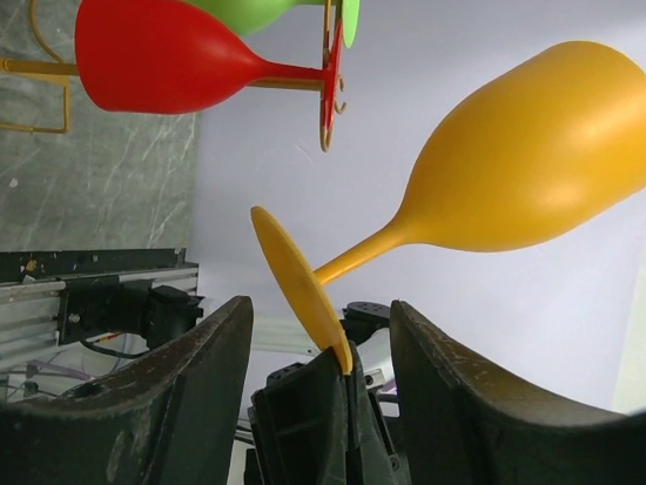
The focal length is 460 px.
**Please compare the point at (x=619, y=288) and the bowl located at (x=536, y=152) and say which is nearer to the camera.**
The bowl located at (x=536, y=152)

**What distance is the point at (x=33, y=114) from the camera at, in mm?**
488 millimetres

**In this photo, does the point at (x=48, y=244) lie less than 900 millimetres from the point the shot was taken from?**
Yep

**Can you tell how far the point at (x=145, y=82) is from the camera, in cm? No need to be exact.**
30 centimetres

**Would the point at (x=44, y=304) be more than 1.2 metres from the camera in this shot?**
Nope

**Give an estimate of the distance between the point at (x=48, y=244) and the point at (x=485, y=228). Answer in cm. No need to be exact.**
52 centimetres

